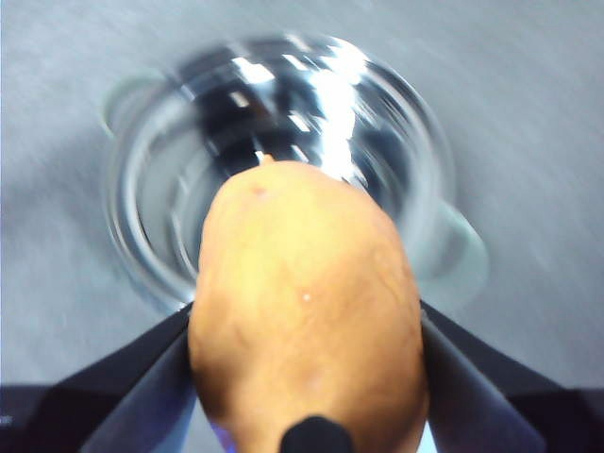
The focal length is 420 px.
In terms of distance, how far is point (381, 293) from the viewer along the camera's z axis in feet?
0.291

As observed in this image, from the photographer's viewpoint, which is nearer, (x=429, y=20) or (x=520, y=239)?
(x=520, y=239)

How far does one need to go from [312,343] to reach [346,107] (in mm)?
285

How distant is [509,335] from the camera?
15.16 inches

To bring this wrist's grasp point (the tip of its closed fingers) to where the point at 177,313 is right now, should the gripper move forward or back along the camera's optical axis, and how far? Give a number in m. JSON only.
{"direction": "back", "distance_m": 0.020}

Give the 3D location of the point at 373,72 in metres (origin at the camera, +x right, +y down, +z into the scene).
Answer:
(0.047, -0.113, 0.314)

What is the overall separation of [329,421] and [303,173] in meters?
0.058

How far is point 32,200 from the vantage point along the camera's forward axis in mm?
435

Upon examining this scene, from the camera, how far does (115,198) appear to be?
0.966 feet

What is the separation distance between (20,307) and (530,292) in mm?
476

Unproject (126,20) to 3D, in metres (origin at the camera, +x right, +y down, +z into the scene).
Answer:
(-0.221, -0.248, 0.517)

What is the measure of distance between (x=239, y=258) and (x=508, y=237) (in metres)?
0.386

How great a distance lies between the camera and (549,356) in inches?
14.89

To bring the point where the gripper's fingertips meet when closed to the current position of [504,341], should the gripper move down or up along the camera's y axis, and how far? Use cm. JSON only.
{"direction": "down", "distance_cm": 7.8}

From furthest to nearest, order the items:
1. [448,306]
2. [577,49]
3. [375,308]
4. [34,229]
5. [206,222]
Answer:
[577,49], [34,229], [448,306], [206,222], [375,308]

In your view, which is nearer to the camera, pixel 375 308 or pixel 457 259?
pixel 375 308

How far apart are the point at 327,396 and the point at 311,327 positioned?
0.012 m

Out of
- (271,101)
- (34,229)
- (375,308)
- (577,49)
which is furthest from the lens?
(577,49)

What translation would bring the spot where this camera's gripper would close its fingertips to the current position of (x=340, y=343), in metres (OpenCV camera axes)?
(0.006, -0.004, -0.053)

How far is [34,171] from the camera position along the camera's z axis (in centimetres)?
44.6

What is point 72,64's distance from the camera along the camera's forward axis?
1.621ft

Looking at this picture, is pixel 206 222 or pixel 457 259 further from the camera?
pixel 457 259

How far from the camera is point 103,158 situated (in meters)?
0.451

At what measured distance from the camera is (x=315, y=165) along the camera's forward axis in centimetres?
39.1

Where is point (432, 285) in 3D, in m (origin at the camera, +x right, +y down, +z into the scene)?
(0.116, 0.057, 0.402)

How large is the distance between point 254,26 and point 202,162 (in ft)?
0.774

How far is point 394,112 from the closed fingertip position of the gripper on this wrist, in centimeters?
21.6
